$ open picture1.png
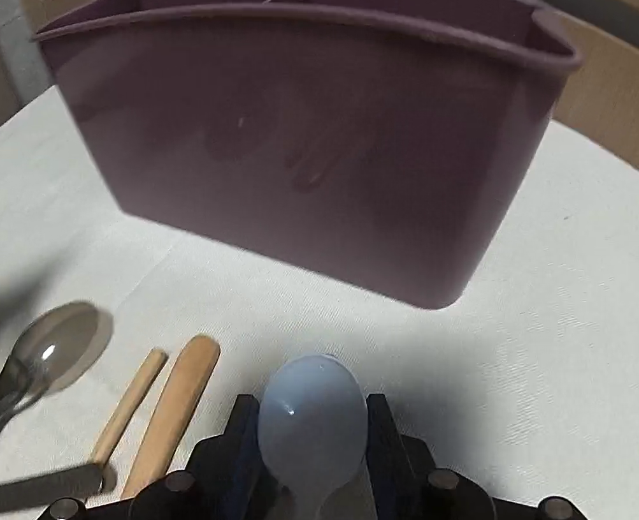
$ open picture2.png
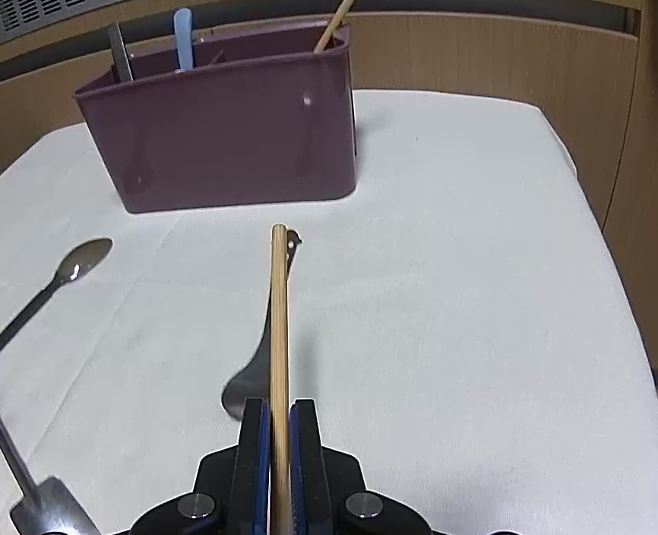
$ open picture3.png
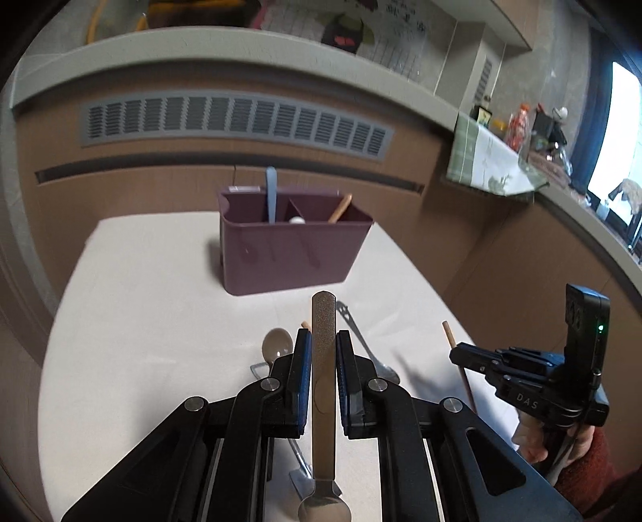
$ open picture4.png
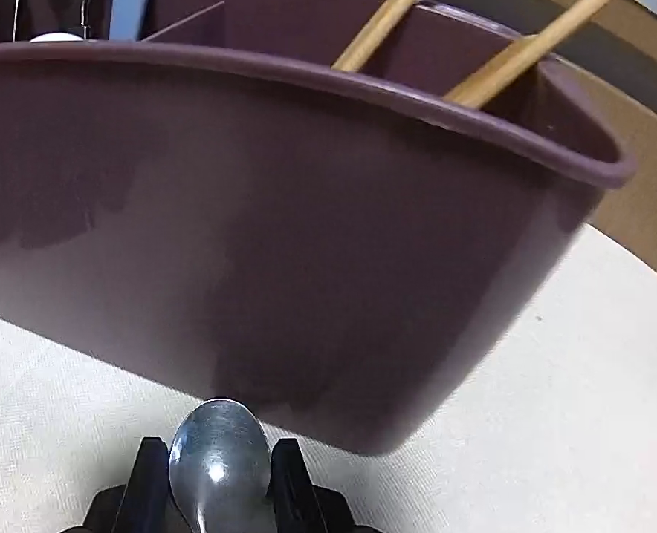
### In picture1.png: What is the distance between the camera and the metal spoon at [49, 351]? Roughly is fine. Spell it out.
one hundred thirty-five millimetres

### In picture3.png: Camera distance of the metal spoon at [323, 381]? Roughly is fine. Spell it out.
one hundred eleven millimetres

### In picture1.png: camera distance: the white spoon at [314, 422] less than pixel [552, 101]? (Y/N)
N

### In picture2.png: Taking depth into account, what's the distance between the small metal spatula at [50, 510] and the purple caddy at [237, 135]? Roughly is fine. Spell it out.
two hundred forty millimetres

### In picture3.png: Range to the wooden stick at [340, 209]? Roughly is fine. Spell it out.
three hundred forty-six millimetres

